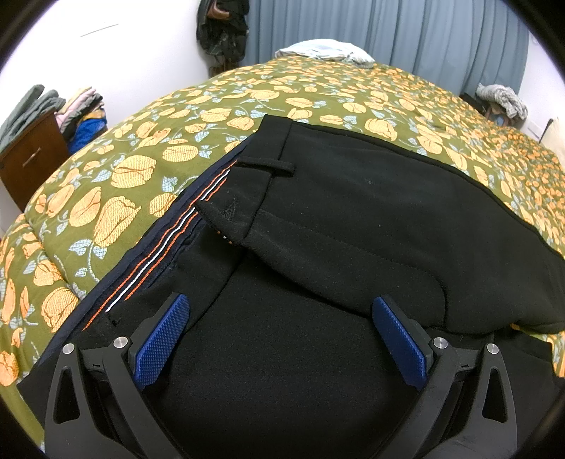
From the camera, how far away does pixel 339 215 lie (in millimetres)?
138

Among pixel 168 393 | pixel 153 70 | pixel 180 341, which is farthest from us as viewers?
pixel 153 70

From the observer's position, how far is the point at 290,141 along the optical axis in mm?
192

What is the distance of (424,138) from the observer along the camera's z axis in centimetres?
23.4

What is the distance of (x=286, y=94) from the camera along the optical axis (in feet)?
0.972

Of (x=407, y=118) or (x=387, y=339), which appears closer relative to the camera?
(x=387, y=339)

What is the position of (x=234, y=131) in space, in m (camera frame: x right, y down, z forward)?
(-0.051, -0.115, 0.223)

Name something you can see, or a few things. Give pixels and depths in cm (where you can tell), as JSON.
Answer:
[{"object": "olive quilt", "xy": [148, 184], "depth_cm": 16.0}, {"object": "brown wooden cabinet", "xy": [28, 159]}, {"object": "plain white wall", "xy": [105, 53]}]

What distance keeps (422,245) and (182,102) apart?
0.407 m

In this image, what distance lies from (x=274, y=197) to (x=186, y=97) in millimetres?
344

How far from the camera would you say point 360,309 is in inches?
3.96

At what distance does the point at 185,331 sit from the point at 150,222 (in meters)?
0.085

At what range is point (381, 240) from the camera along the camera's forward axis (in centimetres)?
12.7

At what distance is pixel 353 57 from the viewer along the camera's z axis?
2.405ft

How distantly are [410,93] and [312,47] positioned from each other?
2.046 ft

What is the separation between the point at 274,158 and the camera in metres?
0.174

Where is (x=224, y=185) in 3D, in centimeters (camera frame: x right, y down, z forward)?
(-4.0, -3.5, 15.3)

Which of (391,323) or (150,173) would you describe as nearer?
(391,323)
